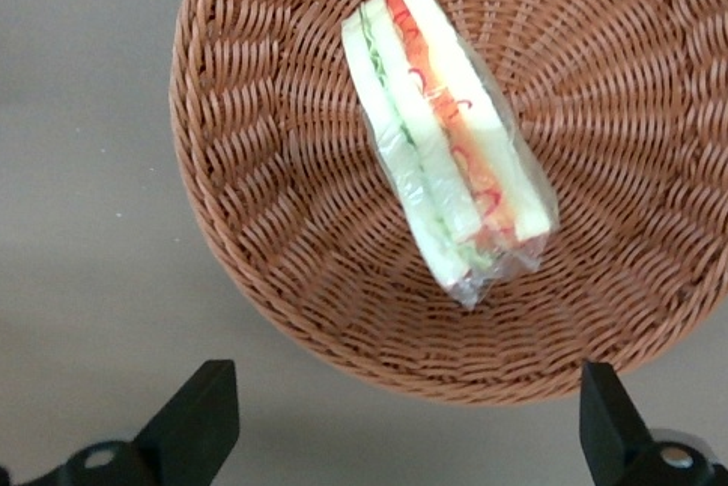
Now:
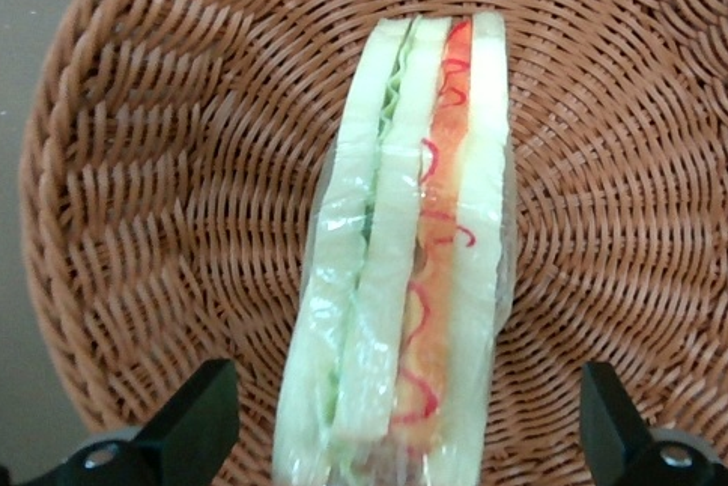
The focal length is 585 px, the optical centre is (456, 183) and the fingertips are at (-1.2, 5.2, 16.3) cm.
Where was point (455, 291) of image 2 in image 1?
[476, 134]
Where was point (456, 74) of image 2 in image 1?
[405, 21]
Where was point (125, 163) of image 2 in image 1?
[262, 213]
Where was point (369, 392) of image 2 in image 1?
[462, 213]
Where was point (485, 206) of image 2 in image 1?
[467, 81]
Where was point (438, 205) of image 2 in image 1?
[440, 99]
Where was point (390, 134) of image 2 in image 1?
[389, 81]
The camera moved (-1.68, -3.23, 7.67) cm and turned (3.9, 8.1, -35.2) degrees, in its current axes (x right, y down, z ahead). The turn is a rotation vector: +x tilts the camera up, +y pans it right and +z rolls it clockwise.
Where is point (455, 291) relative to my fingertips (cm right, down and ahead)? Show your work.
In image 1: (476, 134)
Lens distortion: small
Without the rotation = (476, 134) rotated by (-3.9, -8.1, 35.2) degrees = (411, 167)
Shift in y = 167 - 291 = -124 px
Pixels from centre = 167 - 183 = -16 px
Depth = (focal length * move down - pixels from centre * move ahead) / shift = (585 * (-3.23) - (-16) * 7.67) / (-124) = (-1889.55 - (-122.72)) / (-124) = -1766.83 / (-124) = 14.2 cm
Right of the camera = (x - centre x) * depth / focal length = (455 - 456) * 14.2 / 585 = 0.0 cm
Down from the camera = (y - centre y) * depth / focal length = (291 - 183) * 14.2 / 585 = 2.6 cm
Offset = (right, down, depth) - fingertips = (0.0, 2.6, 14.2) - (-1.2, 5.2, 16.3) = (1.2, -2.6, -2.1) cm
Would the fingertips close on that exact spot? no
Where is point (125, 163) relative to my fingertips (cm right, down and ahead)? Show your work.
In image 1: (262, 213)
Lens distortion: small
Without the rotation = (262, 213) rotated by (-3.9, -8.1, 35.2) degrees = (178, 104)
Shift in y = 104 - 163 = -59 px
Pixels from centre = 104 - 183 = -79 px
Depth = (focal length * move down - pixels from centre * move ahead) / shift = (585 * (-3.23) - (-79) * 7.67) / (-59) = (-1889.55 - (-605.93)) / (-59) = -1283.62 / (-59) = 21.8 cm
Right of the camera = (x - centre x) * depth / focal length = (125 - 456) * 21.8 / 585 = -12.3 cm
Down from the camera = (y - centre y) * depth / focal length = (163 - 183) * 21.8 / 585 = -0.7 cm
Offset = (right, down, depth) - fingertips = (-12.3, -0.7, 21.8) - (-1.2, 5.2, 16.3) = (-11.1, -5.9, 5.5) cm
Would the fingertips close on that exact spot? no
